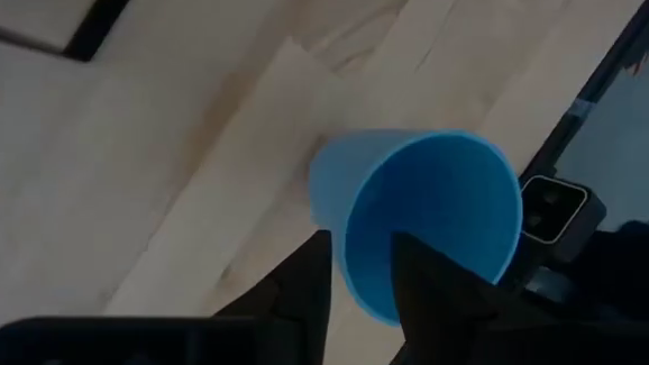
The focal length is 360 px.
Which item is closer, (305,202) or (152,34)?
(152,34)

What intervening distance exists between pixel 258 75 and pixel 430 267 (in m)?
0.16

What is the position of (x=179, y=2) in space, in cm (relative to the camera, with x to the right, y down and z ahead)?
(-7.4, -9.1, 18.5)

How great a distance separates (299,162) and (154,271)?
106mm

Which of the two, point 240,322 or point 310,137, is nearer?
point 240,322

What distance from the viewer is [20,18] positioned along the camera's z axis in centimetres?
17.0

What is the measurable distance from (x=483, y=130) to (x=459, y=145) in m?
0.13

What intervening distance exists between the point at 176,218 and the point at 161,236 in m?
0.01

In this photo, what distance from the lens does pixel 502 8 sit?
0.24 metres

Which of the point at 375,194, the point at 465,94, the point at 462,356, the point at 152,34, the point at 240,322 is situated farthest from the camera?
the point at 465,94

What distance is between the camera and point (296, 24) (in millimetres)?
203

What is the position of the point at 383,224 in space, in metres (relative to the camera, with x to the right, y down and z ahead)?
(0.034, 0.024, 0.210)

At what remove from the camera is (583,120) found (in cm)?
28.2

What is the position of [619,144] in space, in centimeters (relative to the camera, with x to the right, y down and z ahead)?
(24.9, -3.2, 30.0)

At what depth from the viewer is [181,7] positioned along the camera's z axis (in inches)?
7.31

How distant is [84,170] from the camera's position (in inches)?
7.47

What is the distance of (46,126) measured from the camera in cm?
18.1

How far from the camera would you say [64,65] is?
0.18m

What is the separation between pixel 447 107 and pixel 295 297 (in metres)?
0.21

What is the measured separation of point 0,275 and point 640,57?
17.99 inches

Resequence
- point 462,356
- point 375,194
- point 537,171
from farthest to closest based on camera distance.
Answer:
1. point 537,171
2. point 375,194
3. point 462,356

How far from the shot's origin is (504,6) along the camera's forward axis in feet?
0.78

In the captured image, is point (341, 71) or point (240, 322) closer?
point (240, 322)
